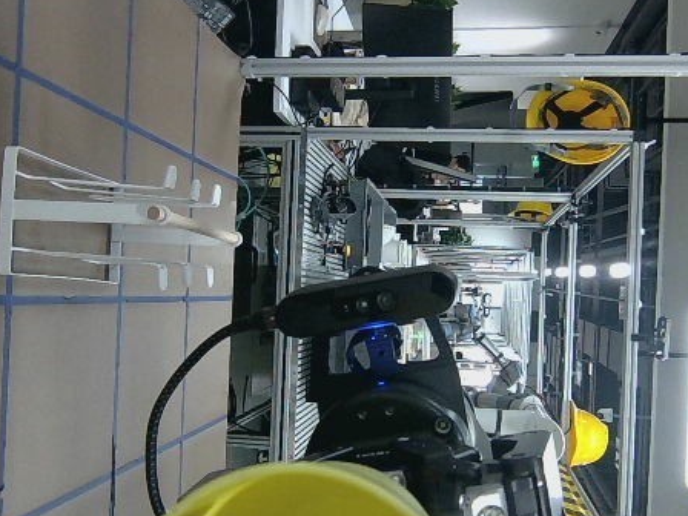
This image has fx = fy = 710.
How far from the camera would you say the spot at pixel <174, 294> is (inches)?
The spot at pixel <174, 294> sits about 45.7 in away.
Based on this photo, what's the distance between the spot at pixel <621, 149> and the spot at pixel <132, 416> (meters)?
Just about 1.643 m.
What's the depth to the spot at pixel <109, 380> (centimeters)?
Somewhere near 95.6 cm.
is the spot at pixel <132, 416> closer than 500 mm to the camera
no
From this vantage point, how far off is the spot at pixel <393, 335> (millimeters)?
Maybe 334 mm.
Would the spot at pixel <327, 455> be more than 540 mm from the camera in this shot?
no
